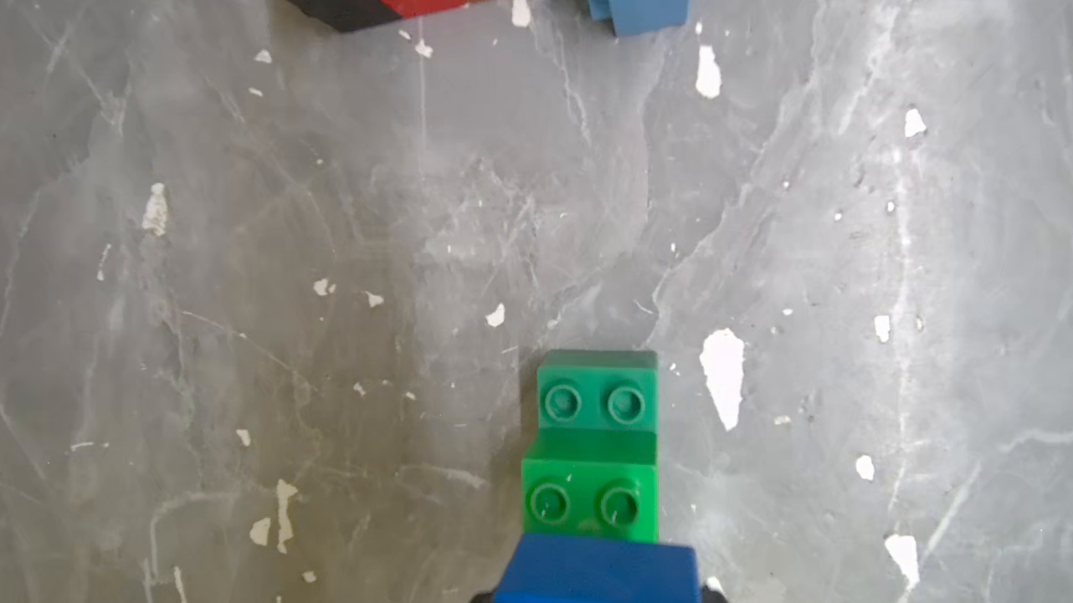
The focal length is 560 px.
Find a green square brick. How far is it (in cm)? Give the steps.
Location: (598, 388)
Endpoints: (539, 390), (657, 391)
Size in the image = sqrt((657 - 539)**2 + (391 - 390)**2) = 118 px
Physical size ~ 3.0 cm
Distance from the camera = focal length * physical size / size in the image = 560 * 3.0 / 118 = 14.2 cm
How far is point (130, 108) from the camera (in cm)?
17.3
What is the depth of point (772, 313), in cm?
15.5
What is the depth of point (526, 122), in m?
0.157
